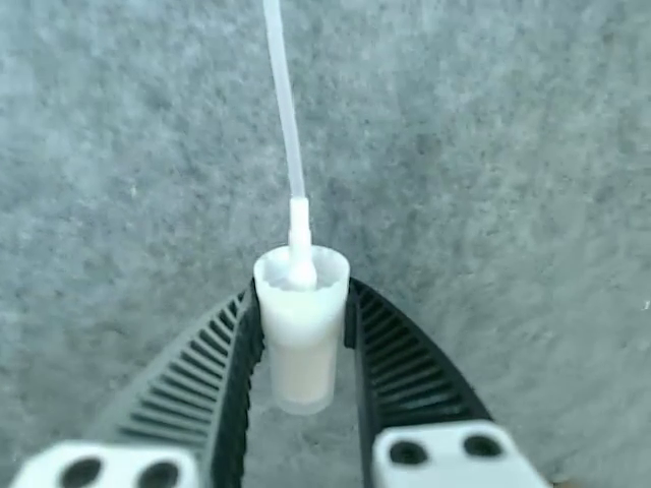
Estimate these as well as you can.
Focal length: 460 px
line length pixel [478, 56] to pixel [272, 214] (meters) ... 0.080
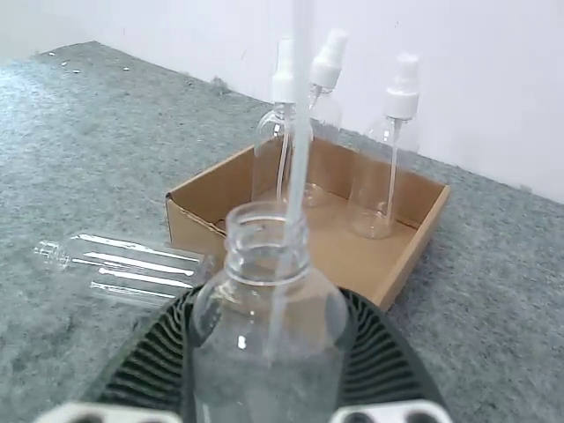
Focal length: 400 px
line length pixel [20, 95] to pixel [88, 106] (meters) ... 0.095
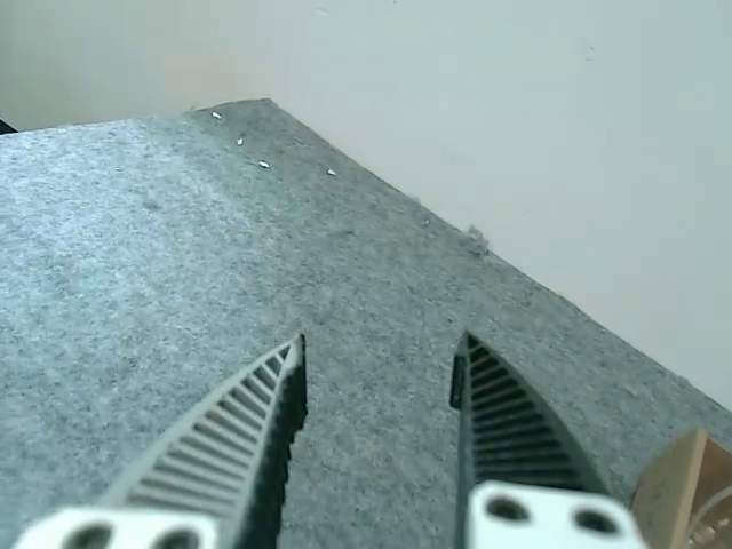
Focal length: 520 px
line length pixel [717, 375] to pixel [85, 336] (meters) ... 0.500
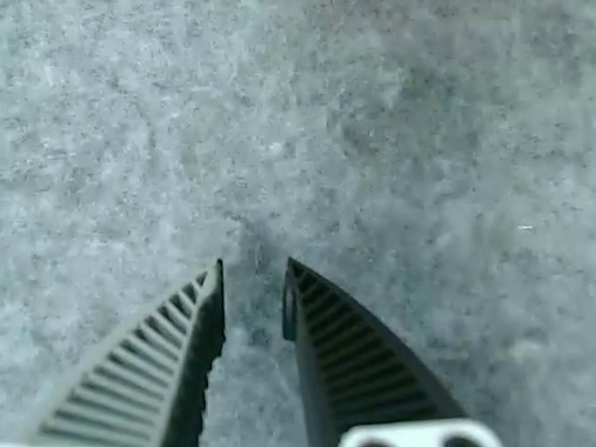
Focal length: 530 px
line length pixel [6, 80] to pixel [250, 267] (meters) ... 0.112
